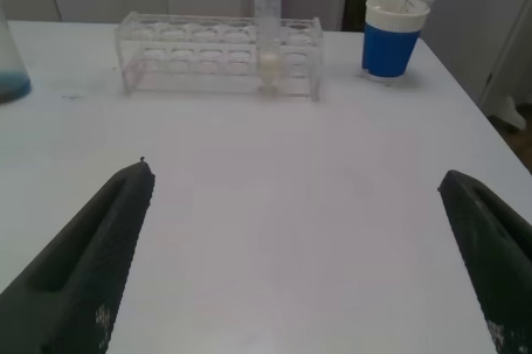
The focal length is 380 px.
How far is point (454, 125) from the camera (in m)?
0.43
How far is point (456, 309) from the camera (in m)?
0.25
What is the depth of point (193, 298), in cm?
25.4
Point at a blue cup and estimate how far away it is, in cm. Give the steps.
Position in the image: (396, 16)
Edges: (365, 37), (416, 40)
Span in pixels = √((416 - 365)² + (40 - 37)²) = 51 px
Physical span ≈ 6.3 cm
Distance from the camera = focal length · physical span / span in pixels = 380 · 6.3 / 51 = 46.9 cm
